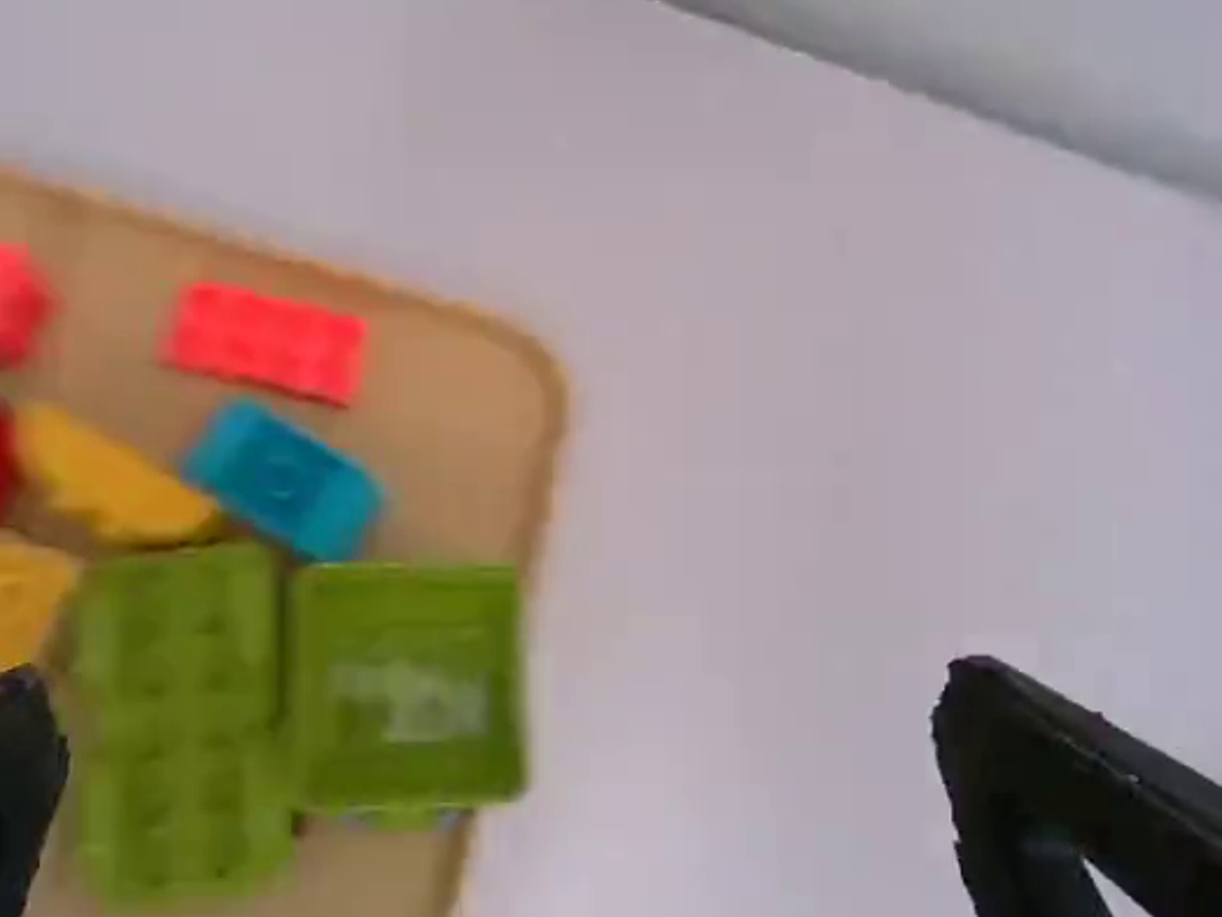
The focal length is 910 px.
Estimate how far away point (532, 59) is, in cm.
40.1
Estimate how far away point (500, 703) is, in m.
0.27
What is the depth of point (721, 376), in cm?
35.9
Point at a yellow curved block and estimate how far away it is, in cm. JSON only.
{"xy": [92, 477], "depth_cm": 28.4}
